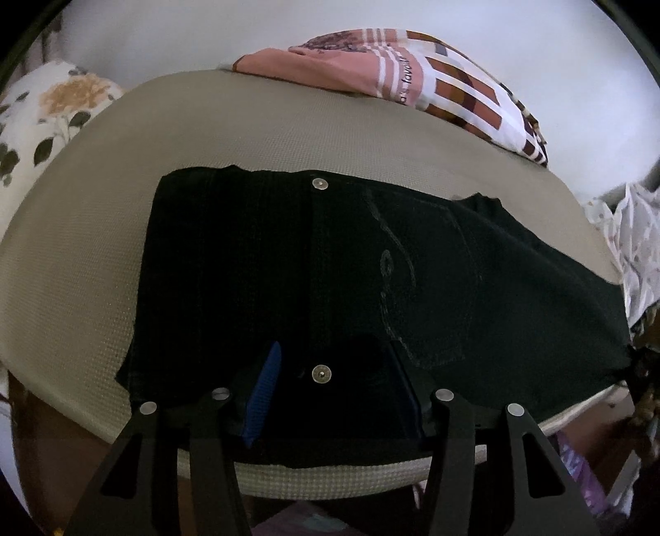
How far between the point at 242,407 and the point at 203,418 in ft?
0.044

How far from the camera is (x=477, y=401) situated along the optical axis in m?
0.133

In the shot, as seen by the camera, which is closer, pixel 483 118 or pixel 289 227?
pixel 289 227

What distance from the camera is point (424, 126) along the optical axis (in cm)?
33.0

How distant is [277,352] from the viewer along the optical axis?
0.111m

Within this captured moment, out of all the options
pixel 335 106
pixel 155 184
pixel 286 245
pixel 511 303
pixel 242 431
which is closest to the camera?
pixel 242 431

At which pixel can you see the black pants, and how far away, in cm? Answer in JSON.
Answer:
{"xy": [371, 268], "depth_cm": 13.8}

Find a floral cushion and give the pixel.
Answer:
(45, 111)

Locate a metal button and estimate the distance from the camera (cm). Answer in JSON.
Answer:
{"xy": [321, 373], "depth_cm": 11.5}

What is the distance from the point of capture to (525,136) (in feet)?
1.243

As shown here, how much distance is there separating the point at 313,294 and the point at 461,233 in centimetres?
12.1

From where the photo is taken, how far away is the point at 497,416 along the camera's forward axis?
2.48 inches

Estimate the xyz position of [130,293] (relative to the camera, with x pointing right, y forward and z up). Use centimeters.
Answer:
(-14.0, 13.7, -1.0)

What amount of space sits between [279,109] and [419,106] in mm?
240

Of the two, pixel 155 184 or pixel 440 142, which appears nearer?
pixel 155 184

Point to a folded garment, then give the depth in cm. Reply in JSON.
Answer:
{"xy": [412, 78], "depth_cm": 30.3}

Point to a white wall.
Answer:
(164, 32)

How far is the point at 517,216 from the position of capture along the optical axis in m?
0.273

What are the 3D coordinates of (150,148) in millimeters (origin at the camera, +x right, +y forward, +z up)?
(-206, 207, 150)

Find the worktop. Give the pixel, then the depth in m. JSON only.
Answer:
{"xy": [247, 132], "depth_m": 0.245}

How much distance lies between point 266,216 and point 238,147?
0.148 metres

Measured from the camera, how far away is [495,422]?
0.199ft

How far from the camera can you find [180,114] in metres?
0.249
